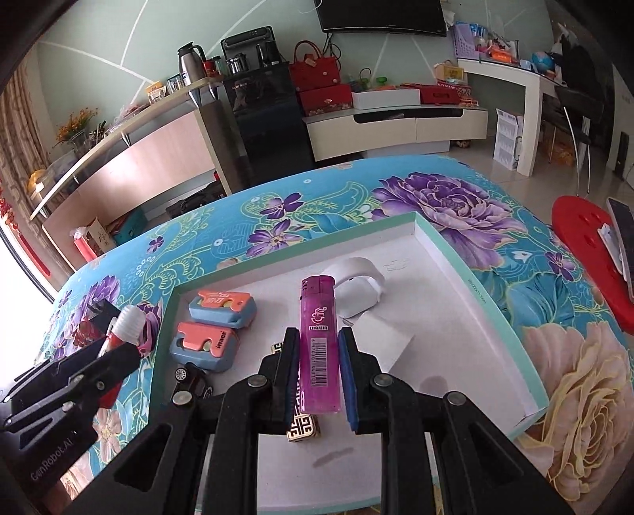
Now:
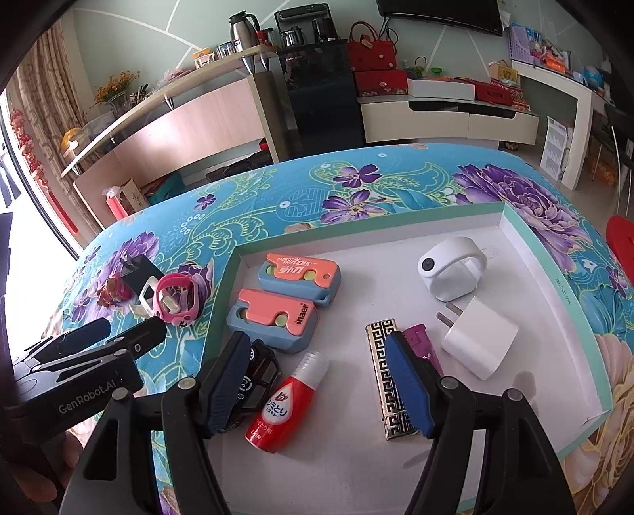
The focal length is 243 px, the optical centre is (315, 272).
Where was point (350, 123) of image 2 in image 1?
[298, 143]
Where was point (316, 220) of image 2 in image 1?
[242, 255]
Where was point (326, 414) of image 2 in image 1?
hidden
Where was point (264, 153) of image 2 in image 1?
[218, 183]
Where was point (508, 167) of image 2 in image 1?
[436, 171]
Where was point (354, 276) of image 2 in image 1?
[270, 302]
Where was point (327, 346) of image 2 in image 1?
[247, 364]
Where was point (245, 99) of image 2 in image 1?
[195, 131]
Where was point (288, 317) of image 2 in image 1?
[211, 343]
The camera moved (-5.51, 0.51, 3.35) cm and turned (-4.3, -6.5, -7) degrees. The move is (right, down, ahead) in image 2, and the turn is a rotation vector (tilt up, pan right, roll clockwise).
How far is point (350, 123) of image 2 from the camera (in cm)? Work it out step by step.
Same point in image 1: (298, 143)
Lens distortion: too large to triangulate
Depth ≈ 106.2 cm
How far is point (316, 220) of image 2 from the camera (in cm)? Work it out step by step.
Same point in image 1: (242, 255)
Lens distortion: small
Without the rotation = (242, 255) rotated by (4.3, 6.5, 7) degrees = (274, 230)
Shift in x = 274 - 316 = -42 px
Pixels from centre = 274 - 315 = -41 px
Depth = (focal length * move right - pixels from centre * move ahead) / shift = (243 * (-5.51) - (-41) * 3.35) / (-42) = (-1338.93 - (-137.35)) / (-42) = -1201.58 / (-42) = 28.6 cm
